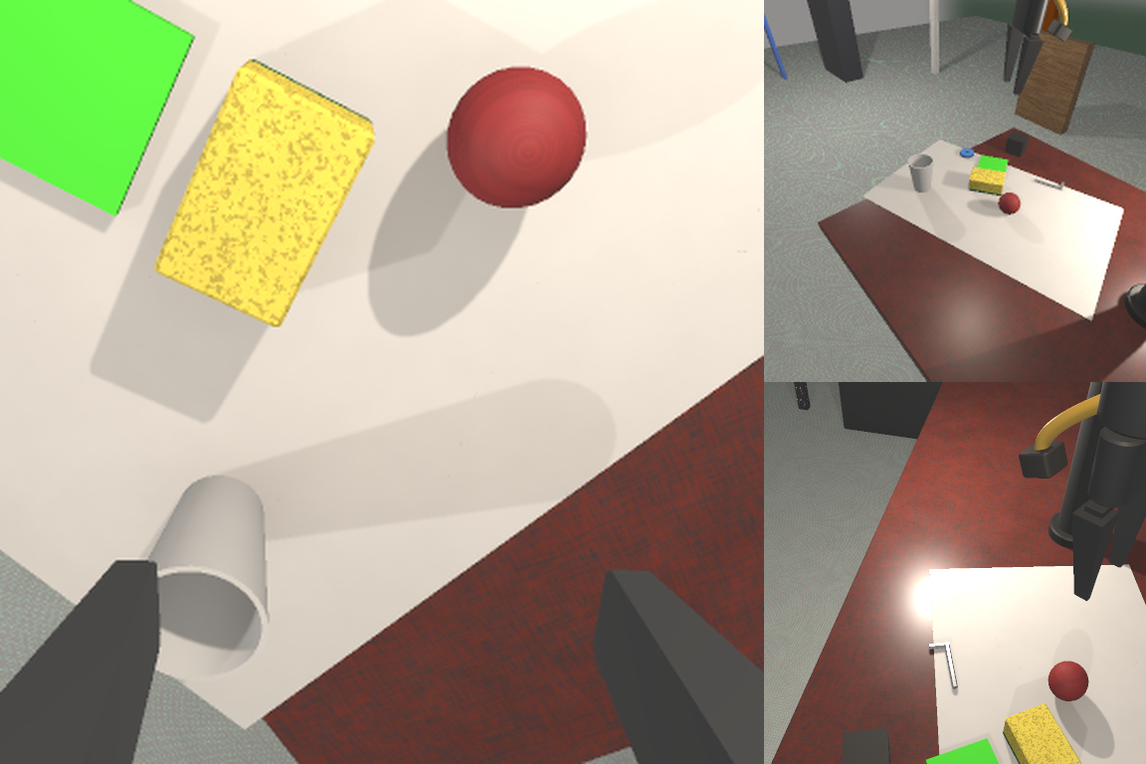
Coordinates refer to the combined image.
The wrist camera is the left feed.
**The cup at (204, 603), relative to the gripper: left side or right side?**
Looks like left.

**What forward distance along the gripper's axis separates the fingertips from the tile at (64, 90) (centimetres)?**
It's 29.8 cm.

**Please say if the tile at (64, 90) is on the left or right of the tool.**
Confirmed: left.

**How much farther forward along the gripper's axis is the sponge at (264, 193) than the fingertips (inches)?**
The sponge at (264, 193): 10.4 in.

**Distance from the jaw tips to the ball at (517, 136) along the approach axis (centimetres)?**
Around 24.4 cm forward.

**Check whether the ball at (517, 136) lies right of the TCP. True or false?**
True.

